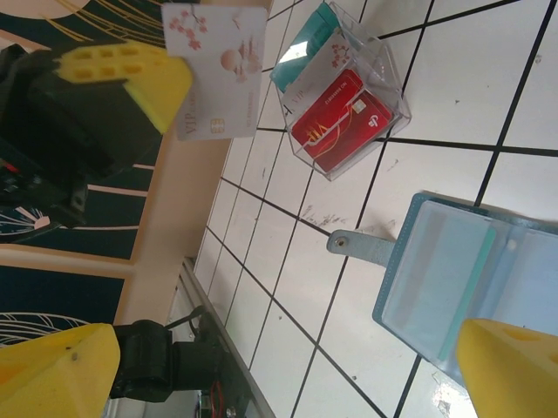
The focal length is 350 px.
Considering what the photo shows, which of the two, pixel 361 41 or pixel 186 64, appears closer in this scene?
pixel 186 64

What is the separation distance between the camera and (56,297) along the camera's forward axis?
67.0 centimetres

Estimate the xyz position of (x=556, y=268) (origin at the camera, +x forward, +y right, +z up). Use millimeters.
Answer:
(168, 137, -28)

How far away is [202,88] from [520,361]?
19.6 cm

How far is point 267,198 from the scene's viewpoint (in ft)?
1.561

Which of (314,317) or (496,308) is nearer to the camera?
(496,308)

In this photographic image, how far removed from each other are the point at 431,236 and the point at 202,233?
0.591m

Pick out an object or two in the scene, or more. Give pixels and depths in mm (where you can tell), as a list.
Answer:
- teal card (302, 57): 332 mm
- clear case (384, 77)
- red card (339, 109): 304 mm
- white blossom card (218, 70): 200 mm

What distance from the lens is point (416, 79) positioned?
0.285 m

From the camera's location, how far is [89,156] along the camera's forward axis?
194 mm

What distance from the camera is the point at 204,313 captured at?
56.4 cm

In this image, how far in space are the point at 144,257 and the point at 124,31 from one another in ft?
1.419

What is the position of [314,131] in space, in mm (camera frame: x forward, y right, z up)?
(328, 34, 77)

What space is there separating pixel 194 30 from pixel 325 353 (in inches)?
10.80

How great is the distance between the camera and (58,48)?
19.2 cm

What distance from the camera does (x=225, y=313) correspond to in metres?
0.519

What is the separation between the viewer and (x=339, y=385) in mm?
289

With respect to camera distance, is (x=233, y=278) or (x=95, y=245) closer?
(x=233, y=278)
